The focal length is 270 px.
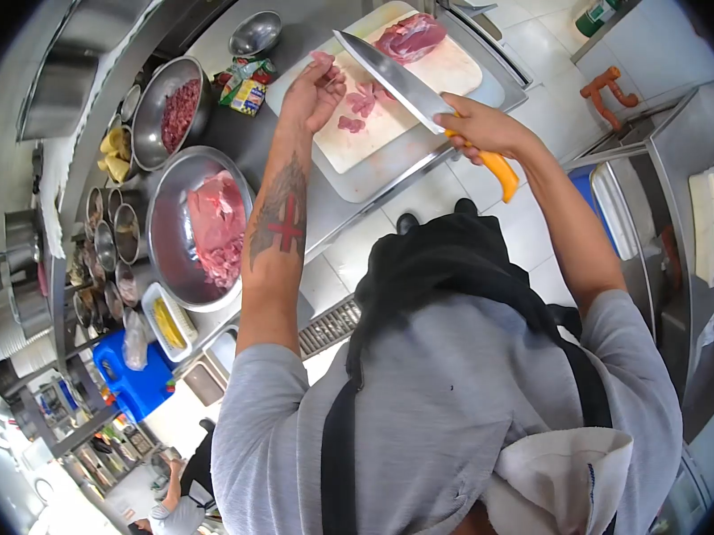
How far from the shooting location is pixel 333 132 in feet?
1.557

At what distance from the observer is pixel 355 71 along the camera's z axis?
1.459 ft

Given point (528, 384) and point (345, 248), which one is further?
point (345, 248)

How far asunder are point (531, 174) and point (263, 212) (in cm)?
35.4

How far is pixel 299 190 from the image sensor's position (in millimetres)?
363

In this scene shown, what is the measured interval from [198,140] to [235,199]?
254mm

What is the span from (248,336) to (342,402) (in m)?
0.142

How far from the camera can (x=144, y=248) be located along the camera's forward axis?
60.3 cm

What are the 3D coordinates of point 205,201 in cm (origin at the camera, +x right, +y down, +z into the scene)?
(-32.0, -14.2, 50.1)

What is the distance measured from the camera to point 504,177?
0.324 meters

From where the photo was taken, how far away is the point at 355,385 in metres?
0.213

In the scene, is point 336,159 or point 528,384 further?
point 336,159

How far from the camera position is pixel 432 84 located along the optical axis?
41.3 cm

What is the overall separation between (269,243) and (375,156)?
26.7 cm

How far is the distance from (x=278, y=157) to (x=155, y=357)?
85.2 centimetres

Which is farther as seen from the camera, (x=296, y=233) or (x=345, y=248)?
(x=345, y=248)

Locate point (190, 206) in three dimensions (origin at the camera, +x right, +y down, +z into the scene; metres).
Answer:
(-0.367, -0.138, 0.514)

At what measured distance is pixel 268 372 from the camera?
24.3 centimetres

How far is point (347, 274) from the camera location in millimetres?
1543

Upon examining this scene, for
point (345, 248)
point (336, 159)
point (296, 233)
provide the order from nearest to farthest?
point (296, 233) < point (336, 159) < point (345, 248)

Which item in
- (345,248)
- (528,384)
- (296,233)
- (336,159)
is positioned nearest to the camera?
(528,384)

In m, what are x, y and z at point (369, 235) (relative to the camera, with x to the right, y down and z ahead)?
(0.065, -0.169, 1.444)

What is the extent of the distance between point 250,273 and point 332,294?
49.49 inches
